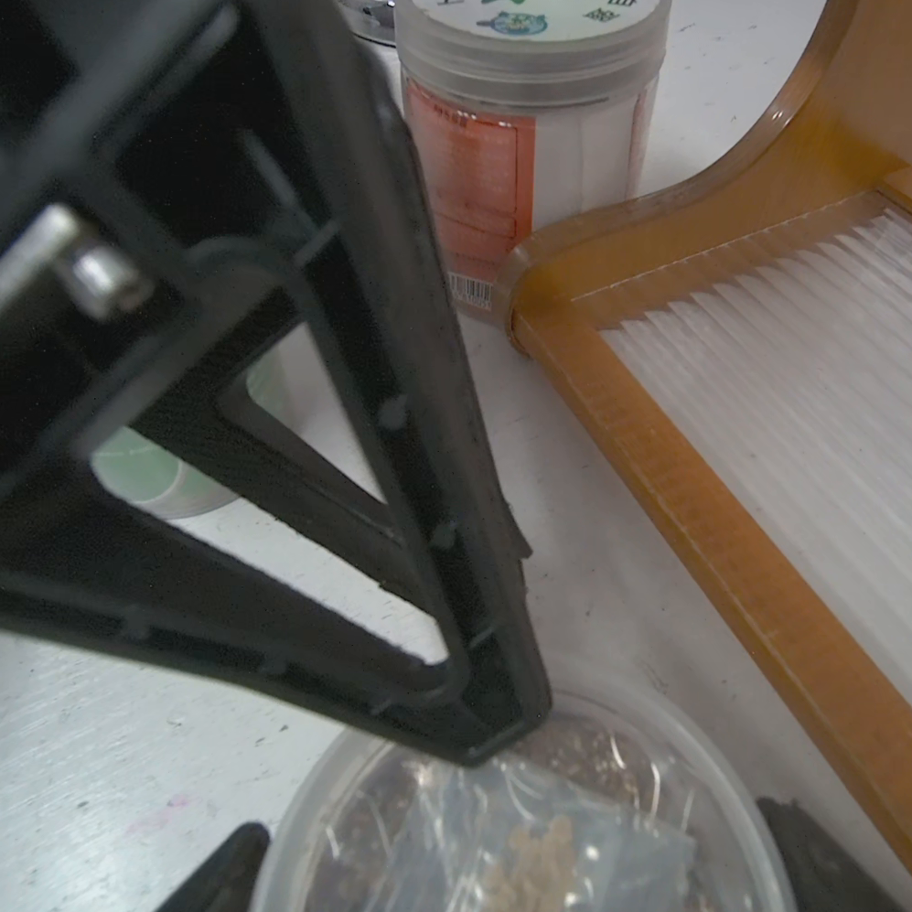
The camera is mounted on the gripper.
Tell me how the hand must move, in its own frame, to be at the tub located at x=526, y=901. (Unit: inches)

right by 0.1 in, down by 0.1 in, back by 0.3 in

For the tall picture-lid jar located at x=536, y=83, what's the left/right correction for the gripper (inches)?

right by 0.5 in

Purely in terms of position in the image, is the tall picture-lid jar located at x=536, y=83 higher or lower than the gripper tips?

higher

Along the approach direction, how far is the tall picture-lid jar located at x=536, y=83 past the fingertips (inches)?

around 5.5 in

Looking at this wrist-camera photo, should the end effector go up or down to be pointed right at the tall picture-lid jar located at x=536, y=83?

up

